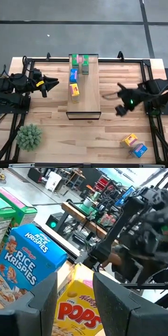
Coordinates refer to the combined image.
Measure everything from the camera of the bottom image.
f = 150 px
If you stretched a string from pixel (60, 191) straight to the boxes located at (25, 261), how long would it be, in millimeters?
~5167 millimeters.
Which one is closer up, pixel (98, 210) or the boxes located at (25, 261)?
The boxes located at (25, 261).
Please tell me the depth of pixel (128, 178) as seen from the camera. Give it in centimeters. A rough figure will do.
~472 centimeters.
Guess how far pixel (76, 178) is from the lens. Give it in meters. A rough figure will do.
~4.79 meters.
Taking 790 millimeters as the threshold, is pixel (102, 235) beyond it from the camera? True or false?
True.
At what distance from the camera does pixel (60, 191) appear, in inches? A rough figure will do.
~193 inches.
